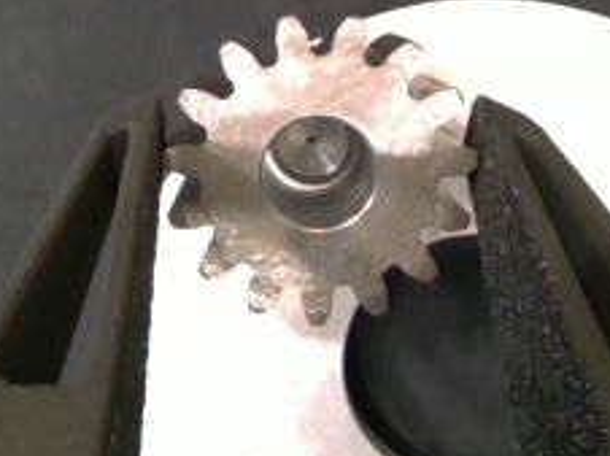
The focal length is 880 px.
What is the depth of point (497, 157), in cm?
10.5
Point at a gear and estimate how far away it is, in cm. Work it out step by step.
Pixel: (322, 163)
Opposite edges: (315, 322), (326, 50)
Span in the image = √((326 − 315)² + (322 − 50)²) = 272 px
Actual span ≈ 3.8 cm
Distance from the camera = focal length × actual span ÷ span in the image = 880 × 3.8 ÷ 272 = 12.3 cm
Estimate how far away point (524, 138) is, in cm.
10.7
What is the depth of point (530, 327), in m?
0.097
